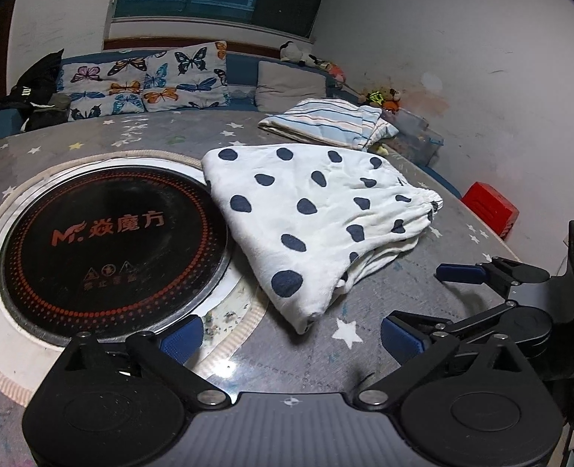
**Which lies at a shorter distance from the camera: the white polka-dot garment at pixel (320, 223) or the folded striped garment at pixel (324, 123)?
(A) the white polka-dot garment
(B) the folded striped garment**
A

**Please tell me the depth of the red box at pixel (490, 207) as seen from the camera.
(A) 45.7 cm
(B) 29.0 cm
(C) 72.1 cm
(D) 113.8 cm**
D

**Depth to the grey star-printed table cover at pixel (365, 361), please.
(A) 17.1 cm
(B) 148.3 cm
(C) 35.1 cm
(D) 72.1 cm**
A

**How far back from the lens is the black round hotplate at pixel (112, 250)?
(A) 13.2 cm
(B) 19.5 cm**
B

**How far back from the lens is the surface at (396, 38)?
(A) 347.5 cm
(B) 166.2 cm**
B

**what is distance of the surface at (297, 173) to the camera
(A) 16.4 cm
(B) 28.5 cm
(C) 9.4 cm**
B

